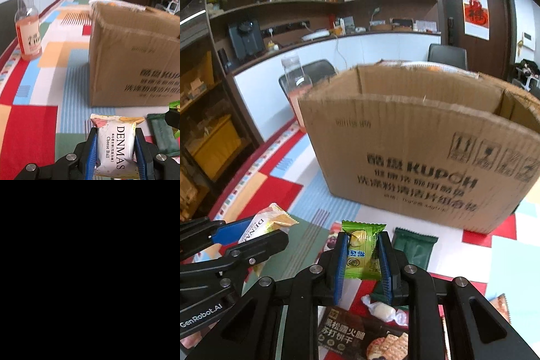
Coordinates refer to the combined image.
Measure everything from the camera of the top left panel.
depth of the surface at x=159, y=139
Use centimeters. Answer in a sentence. The surface at x=159, y=139 lies at roughly 20.1 cm from the camera.
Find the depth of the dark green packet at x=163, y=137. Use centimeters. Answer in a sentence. The range from the camera to the dark green packet at x=163, y=137 is 20.2 cm.
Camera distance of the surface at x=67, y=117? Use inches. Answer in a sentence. Looking through the camera, the surface at x=67, y=117 is about 9.3 in away.
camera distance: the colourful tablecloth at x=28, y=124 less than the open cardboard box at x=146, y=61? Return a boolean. False
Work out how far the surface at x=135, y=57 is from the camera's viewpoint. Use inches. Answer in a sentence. The depth of the surface at x=135, y=57 is 6.6 in.
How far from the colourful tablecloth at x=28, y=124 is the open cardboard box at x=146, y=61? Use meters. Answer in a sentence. A straight line from the open cardboard box at x=146, y=61 to the colourful tablecloth at x=28, y=124 would be 0.216 m long.
